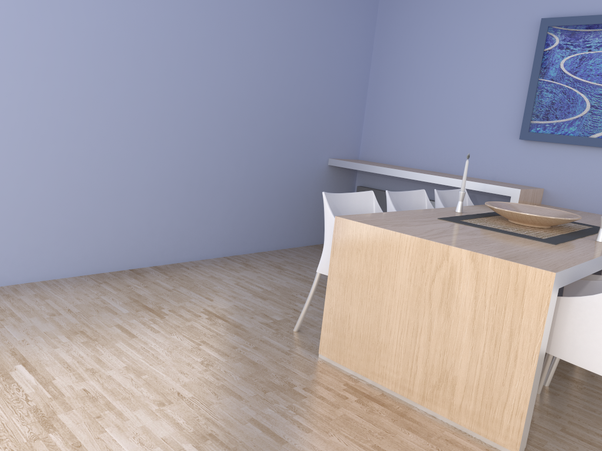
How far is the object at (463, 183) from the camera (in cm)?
304.0
